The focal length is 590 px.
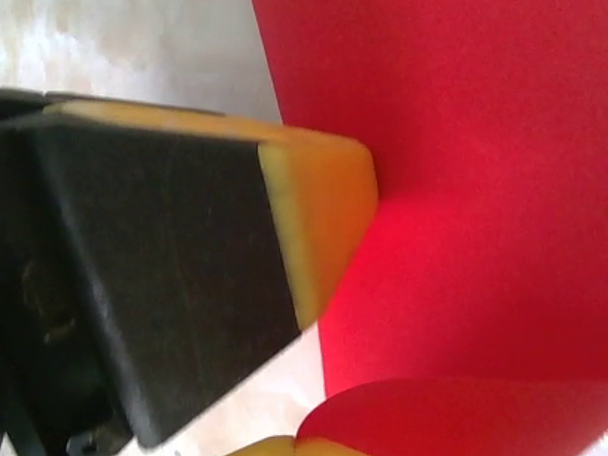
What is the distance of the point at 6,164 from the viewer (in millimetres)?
77

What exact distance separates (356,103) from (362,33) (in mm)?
15

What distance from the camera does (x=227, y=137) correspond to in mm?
89

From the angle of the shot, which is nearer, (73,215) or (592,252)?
(73,215)

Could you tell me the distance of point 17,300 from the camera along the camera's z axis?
3.24 inches

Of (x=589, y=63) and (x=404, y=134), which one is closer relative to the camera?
(x=589, y=63)

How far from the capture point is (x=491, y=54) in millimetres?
107

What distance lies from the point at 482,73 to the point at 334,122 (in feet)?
0.12

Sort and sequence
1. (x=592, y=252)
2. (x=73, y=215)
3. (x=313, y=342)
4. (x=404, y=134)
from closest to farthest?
(x=73, y=215), (x=592, y=252), (x=404, y=134), (x=313, y=342)

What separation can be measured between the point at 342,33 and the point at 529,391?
0.276 ft

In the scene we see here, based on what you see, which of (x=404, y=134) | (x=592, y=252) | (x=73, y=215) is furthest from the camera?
(x=404, y=134)

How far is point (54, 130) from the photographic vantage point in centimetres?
7.6

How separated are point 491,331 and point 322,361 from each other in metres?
0.05

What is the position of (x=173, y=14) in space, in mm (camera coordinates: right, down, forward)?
(-39, -63, 174)

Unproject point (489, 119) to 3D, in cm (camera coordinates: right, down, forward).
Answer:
(3.4, -2.0, 11.0)

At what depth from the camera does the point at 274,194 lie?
0.306 ft

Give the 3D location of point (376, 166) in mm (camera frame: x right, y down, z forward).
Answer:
(16, -14, 130)

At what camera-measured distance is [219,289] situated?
0.296 feet

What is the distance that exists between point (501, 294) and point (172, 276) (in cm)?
6.5

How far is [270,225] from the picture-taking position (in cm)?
9.3

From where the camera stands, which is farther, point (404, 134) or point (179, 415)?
point (404, 134)

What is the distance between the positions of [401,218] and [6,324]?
0.262 feet

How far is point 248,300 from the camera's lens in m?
0.09
